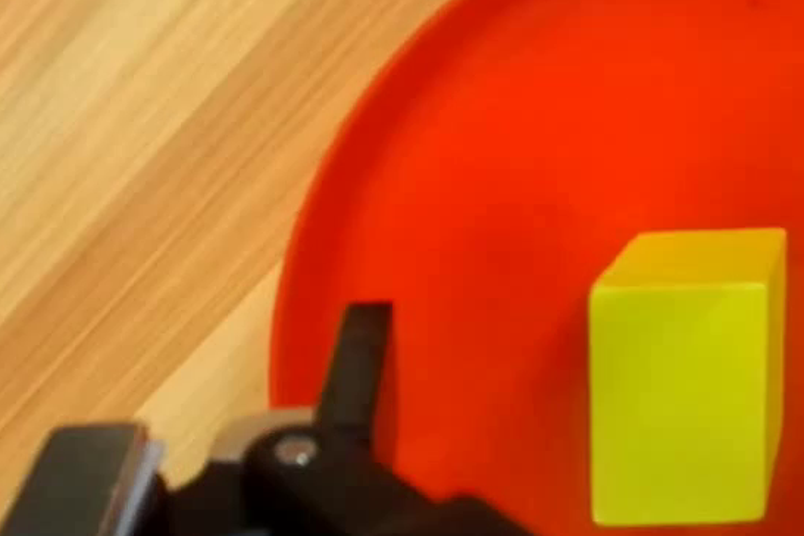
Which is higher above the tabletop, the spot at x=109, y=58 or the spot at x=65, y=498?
spot at x=65, y=498

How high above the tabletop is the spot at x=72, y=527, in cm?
11.8

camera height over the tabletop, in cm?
20.5

